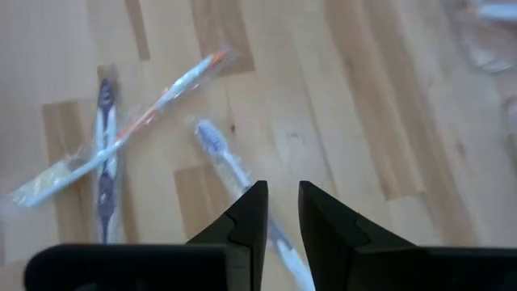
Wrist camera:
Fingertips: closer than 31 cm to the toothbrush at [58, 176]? Yes.
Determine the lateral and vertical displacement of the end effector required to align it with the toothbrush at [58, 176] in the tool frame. Left: 14.8 cm, down: 2.6 cm.
